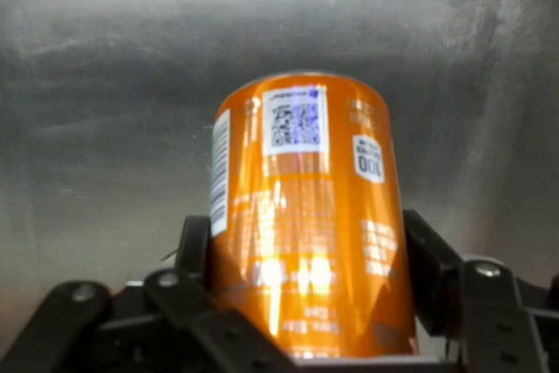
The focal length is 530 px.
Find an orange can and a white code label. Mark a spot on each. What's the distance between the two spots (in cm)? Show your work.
Orange can: at (308, 245), depth ≈ 13.1 cm
White code label: at (368, 159), depth ≈ 14.5 cm
Gap across the image ≈ 3.0 cm
Depth gap = 14.5 - 13.1 = 1.4 cm
Distance = √(gap across the image² + depth gap²) = √(3.0² + 1.4²) = 3.3 cm
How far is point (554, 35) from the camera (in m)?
0.269
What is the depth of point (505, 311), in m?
0.097
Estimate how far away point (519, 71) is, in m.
0.294
